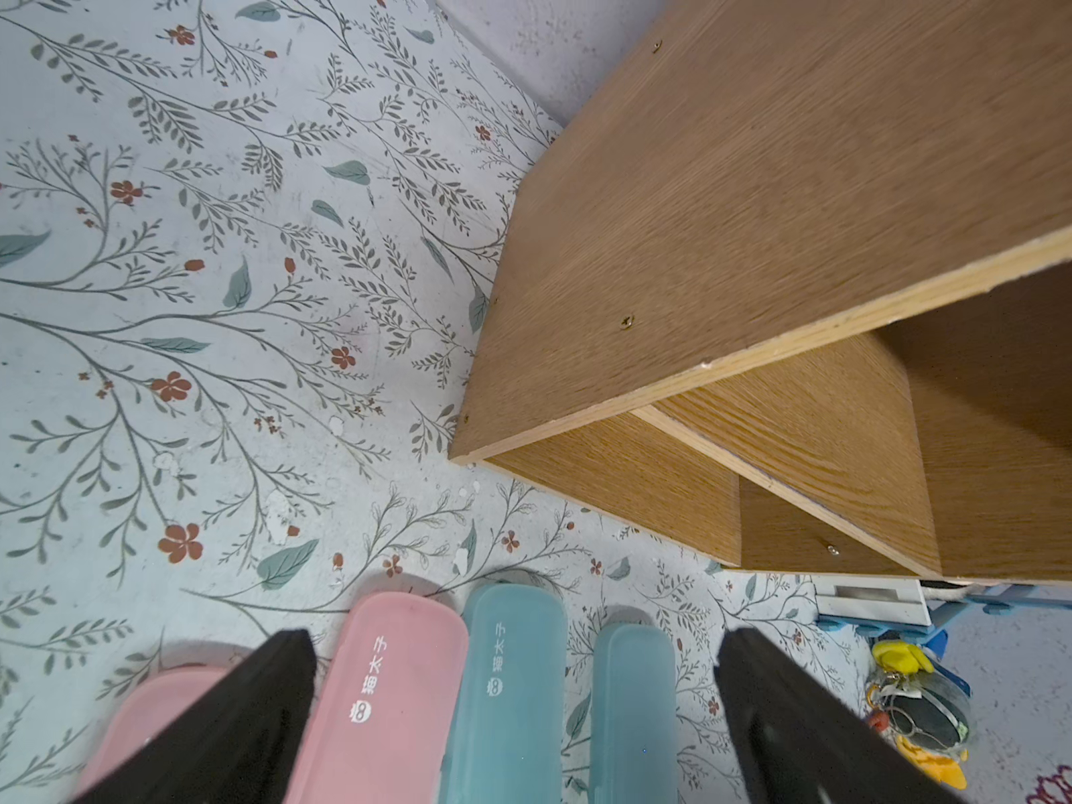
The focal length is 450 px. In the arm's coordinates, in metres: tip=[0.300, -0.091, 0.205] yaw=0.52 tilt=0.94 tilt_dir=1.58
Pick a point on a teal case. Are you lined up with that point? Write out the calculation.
Teal case: pixel (508, 721)
Going straight down, the gripper lands at: (332, 592)
Error right in the image ≈ 0.104 m
Error up in the image ≈ -0.071 m
Image right, in the arm's axes = (cos(yaw), sin(yaw)) = (cos(0.52), sin(0.52)) = (0.868, 0.497)
Image up, in the arm's axes = (-sin(yaw), cos(yaw)) = (-0.497, 0.868)
Move = error right × image right + error up × image up = 0.104 × (0.868, 0.497) + (-0.071) × (-0.497, 0.868) = (0.126, -0.010) m
New position = tip + move = (0.300, -0.091) + (0.126, -0.010) = (0.426, -0.101) m
Length of the move = √(0.126² + (-0.010)²) = 0.126 m
Lined up (within 0.02 m)? 0.126 ≥ 0.02, so no
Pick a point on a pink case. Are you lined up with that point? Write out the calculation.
Pink case: pixel (374, 744)
Going straight down, the gripper lands at: (332, 592)
Error right in the image ≈ 0.025 m
Error up in the image ≈ -0.067 m
Image right, in the arm's axes = (cos(yaw), sin(yaw)) = (cos(0.52), sin(0.52)) = (0.868, 0.497)
Image up, in the arm's axes = (-sin(yaw), cos(yaw)) = (-0.497, 0.868)
Move = error right × image right + error up × image up = 0.025 × (0.868, 0.497) + (-0.067) × (-0.497, 0.868) = (0.055, -0.046) m
New position = tip + move = (0.300, -0.091) + (0.055, -0.046) = (0.355, -0.137) m
Length of the move = √(0.055² + (-0.046)²) = 0.072 m
Lined up (within 0.02 m)? 0.072 ≥ 0.02, so no
